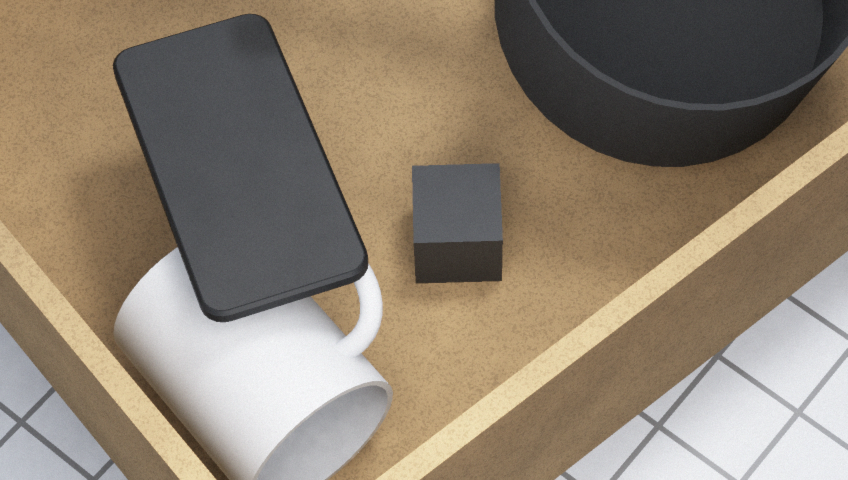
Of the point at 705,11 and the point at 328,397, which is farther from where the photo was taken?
the point at 705,11

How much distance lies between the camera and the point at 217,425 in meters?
1.02

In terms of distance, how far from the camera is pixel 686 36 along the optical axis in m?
1.14

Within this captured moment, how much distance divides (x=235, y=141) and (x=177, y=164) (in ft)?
0.09

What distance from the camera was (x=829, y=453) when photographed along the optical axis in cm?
108.4

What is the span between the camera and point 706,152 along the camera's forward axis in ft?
3.63

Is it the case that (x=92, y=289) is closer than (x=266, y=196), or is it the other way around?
(x=266, y=196)

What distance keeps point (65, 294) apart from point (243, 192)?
0.14 metres

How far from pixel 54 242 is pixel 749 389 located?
0.34 metres

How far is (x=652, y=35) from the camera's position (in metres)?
1.14

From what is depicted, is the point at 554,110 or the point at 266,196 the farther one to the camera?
the point at 554,110

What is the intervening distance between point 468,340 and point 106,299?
175 mm

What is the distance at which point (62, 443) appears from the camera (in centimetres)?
109.4

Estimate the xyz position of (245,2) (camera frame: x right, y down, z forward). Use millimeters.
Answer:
(-92, -122, 1204)

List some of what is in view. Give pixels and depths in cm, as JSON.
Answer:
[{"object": "mug", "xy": [258, 376], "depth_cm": 101.6}, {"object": "phone", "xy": [239, 168], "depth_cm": 104.6}]

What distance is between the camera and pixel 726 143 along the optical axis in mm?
1097

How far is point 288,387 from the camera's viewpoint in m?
1.01

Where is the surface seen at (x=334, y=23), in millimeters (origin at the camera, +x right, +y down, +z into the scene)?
(-46, -111, 1197)
